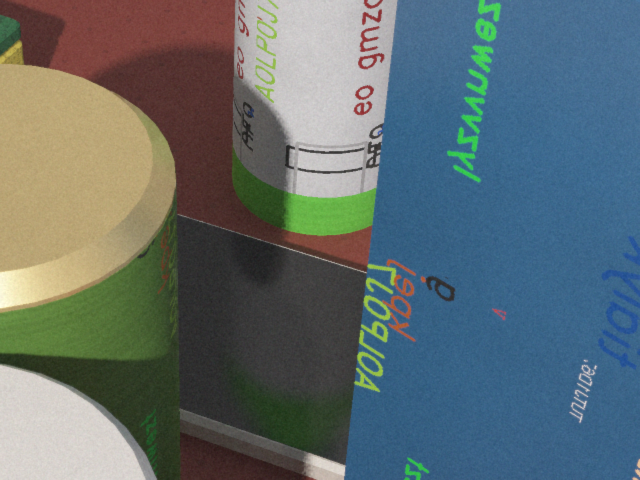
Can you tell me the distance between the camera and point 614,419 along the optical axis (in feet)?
0.799

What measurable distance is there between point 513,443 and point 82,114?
3.98 inches

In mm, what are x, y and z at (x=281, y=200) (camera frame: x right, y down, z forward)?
(-11, -12, 414)

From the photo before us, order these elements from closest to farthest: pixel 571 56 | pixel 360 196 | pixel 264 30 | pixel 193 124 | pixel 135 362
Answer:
pixel 571 56
pixel 135 362
pixel 264 30
pixel 360 196
pixel 193 124

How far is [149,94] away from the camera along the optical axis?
1.528 feet

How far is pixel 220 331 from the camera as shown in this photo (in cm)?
37.7

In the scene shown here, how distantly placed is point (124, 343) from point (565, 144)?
0.085 meters

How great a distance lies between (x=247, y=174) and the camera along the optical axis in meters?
0.418

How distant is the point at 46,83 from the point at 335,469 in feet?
0.429

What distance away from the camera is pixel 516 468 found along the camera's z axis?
269 mm

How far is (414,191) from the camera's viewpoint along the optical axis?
24.8 cm

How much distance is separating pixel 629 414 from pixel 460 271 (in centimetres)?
3.8

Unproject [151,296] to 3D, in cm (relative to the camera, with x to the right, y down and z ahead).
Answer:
(-3.0, 1.0, 25.0)

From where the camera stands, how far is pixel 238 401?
0.359 meters

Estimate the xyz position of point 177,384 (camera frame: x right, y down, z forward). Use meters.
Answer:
(-0.029, 0.029, 0.285)

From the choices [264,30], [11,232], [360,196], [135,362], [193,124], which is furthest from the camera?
[193,124]

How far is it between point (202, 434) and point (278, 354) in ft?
0.101

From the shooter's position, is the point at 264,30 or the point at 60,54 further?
the point at 60,54

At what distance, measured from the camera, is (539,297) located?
0.789 feet

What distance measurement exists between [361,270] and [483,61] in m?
0.192

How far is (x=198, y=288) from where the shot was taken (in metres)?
0.388

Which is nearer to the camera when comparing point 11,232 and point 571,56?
point 571,56
